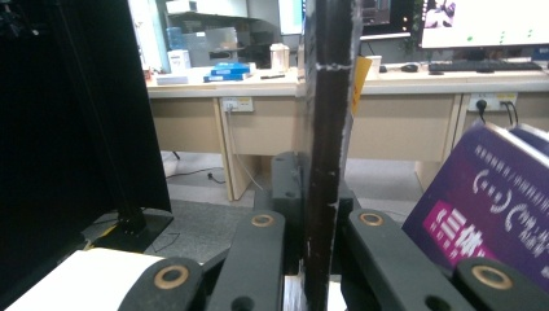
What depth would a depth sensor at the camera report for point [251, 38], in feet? 14 feet
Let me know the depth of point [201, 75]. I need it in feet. 5 feet
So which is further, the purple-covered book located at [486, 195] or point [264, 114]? Point [264, 114]
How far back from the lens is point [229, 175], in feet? 6 feet
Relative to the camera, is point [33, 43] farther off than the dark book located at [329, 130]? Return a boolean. True
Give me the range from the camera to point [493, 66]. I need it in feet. 4 feet
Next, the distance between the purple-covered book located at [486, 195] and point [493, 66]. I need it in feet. 5 feet
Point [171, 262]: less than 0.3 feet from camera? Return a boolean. True
